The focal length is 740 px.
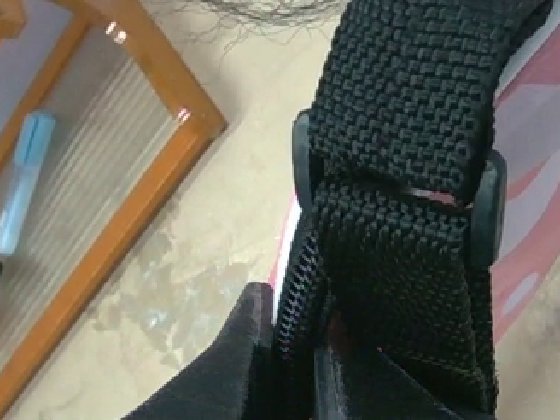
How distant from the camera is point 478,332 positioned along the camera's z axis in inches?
4.25

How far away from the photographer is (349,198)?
0.098 m

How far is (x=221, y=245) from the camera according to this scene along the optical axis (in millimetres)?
484

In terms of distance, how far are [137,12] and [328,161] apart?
1.563 feet

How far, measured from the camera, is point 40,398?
0.586m

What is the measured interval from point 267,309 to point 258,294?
0.011 m

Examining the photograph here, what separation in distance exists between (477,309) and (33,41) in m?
0.556

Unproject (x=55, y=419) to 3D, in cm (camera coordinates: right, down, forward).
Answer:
(-17.2, 16.1, 57.0)

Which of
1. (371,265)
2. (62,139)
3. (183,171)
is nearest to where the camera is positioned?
(371,265)

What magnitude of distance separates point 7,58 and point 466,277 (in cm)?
56.0

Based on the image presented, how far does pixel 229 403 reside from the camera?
8.6 cm

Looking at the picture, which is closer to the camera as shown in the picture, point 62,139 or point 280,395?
point 280,395

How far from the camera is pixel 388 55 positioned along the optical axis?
0.093 meters

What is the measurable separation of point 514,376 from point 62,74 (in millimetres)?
421

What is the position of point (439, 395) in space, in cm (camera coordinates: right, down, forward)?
(2.6, 3.0, 11.7)

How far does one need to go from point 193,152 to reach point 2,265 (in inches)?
8.47

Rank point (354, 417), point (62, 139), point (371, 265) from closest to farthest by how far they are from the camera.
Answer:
1. point (354, 417)
2. point (371, 265)
3. point (62, 139)

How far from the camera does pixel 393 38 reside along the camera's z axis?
0.093 m

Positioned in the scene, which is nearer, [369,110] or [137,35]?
[369,110]

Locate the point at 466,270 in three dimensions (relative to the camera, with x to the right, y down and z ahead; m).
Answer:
(0.025, 0.008, 0.100)

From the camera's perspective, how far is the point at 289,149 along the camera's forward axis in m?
0.459

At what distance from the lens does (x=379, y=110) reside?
9.4 centimetres
